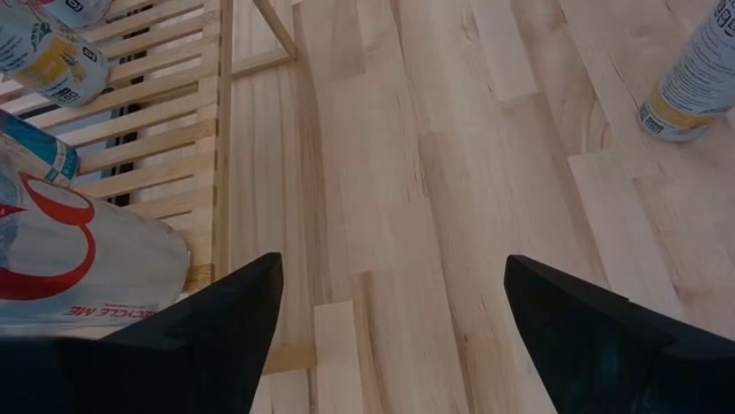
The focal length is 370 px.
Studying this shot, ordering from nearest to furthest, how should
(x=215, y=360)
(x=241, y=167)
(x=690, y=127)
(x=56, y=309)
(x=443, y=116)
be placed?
(x=215, y=360) < (x=56, y=309) < (x=690, y=127) < (x=443, y=116) < (x=241, y=167)

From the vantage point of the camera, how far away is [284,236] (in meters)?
0.41

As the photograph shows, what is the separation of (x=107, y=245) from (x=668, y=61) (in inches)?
19.50

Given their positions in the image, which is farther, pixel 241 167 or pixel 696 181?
pixel 241 167

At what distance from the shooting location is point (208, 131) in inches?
10.47

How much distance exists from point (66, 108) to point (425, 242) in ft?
1.11

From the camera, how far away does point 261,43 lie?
0.51m

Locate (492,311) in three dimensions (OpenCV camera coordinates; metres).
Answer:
(0.111, 0.091, 0.337)

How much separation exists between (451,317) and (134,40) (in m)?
0.37

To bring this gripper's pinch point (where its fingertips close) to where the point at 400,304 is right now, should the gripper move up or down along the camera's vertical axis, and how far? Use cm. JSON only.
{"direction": "down", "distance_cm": 7.1}

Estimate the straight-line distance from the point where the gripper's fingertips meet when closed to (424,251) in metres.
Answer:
0.26

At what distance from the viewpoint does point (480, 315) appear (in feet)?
1.11

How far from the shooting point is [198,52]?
29.5 cm

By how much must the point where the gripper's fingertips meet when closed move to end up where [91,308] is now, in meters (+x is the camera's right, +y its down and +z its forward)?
(-0.139, 0.026, 0.060)

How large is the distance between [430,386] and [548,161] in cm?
24.2

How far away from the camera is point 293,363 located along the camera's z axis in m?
0.36

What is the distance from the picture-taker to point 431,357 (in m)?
0.34

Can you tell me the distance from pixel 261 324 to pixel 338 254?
30.3cm

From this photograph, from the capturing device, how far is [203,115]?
272 mm

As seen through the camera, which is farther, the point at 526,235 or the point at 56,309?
the point at 526,235

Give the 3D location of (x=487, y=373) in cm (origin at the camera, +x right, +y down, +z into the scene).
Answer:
(10.2, 14.1, 32.2)

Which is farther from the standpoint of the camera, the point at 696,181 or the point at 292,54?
the point at 292,54

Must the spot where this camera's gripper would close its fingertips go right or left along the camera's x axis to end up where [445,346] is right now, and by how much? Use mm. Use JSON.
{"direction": "right", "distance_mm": 58}

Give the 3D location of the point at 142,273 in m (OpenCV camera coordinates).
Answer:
(-0.117, 0.032, 0.191)

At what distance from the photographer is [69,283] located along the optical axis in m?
0.16

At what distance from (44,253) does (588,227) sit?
383 mm

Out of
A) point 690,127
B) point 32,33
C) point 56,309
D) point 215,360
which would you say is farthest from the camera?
point 690,127
